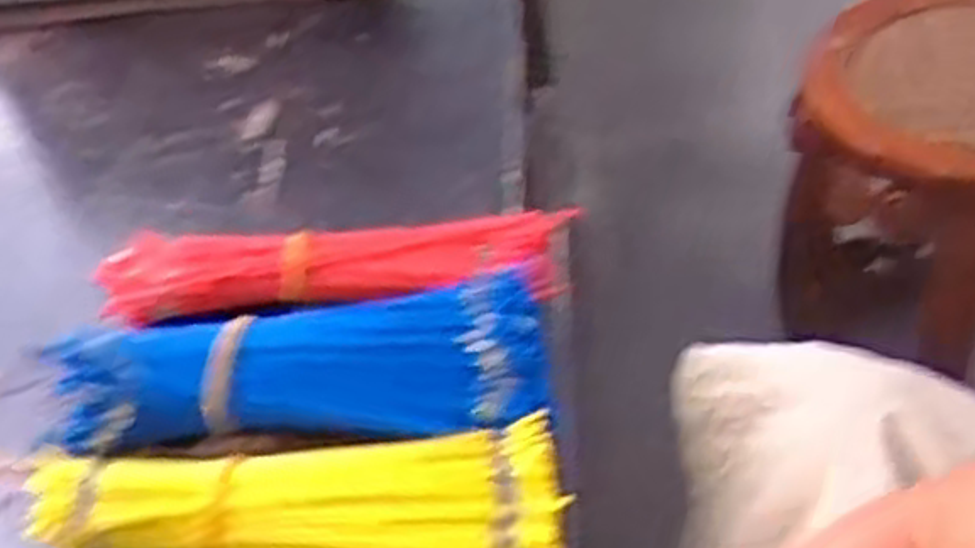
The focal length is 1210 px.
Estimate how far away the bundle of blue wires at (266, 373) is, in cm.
61.6
